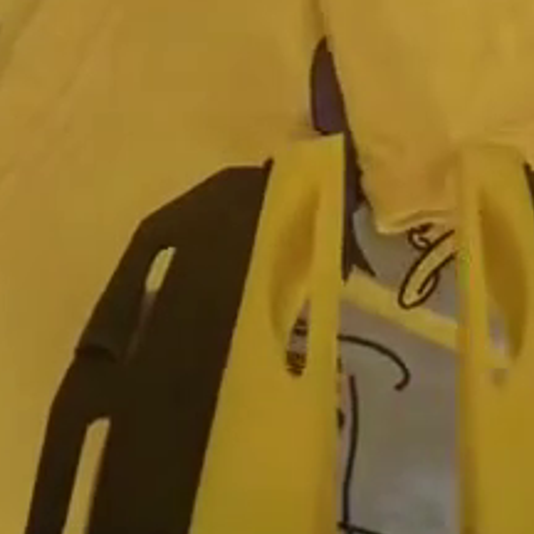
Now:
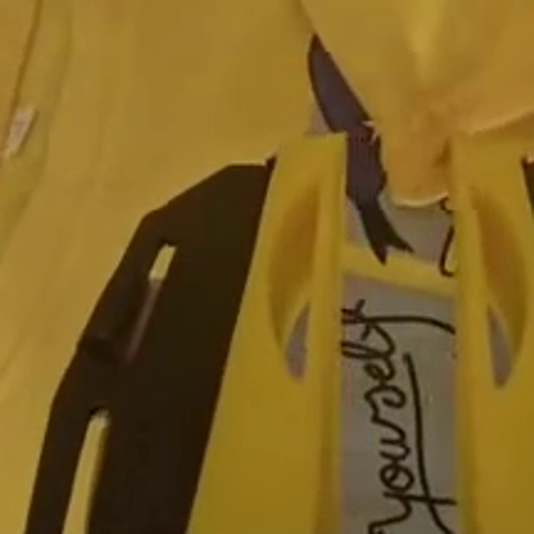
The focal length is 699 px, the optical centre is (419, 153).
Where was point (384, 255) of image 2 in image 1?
[348, 275]
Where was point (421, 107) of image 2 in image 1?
[417, 136]
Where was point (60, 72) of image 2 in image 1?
out of view
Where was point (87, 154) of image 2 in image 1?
[50, 86]
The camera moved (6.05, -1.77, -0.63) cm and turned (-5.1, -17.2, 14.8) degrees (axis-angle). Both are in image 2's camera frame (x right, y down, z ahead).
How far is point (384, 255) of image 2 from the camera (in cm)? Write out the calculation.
In image 1: (348, 275)
Lens distortion: small
With the camera's turn undone = (348, 275) rotated by (5.1, 17.2, -14.8) degrees = (583, 201)
Shift in x = 583 - 384 = 199 px
Pixels from centre = 583 - 419 = 164 px
Depth = (focal length · move right - pixels from centre · move ahead) / shift = (699 · 6.05 - 164 · (-0.63)) / 199 = (4228.95 - (-103.32)) / 199 = 4332.27 / 199 = 21.8 cm
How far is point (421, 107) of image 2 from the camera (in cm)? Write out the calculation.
In image 1: (417, 136)
Lens distortion: small
With the camera's turn undone = (417, 136) rotated by (5.1, 17.2, -14.8) degrees = (619, 45)
Shift in x = 619 - 421 = 198 px
Pixels from centre = 619 - 419 = 200 px
Depth = (focal length · move right - pixels from centre · move ahead) / shift = (699 · 6.05 - 200 · (-0.63)) / 198 = (4228.95 - (-126)) / 198 = 4354.95 / 198 = 22.0 cm
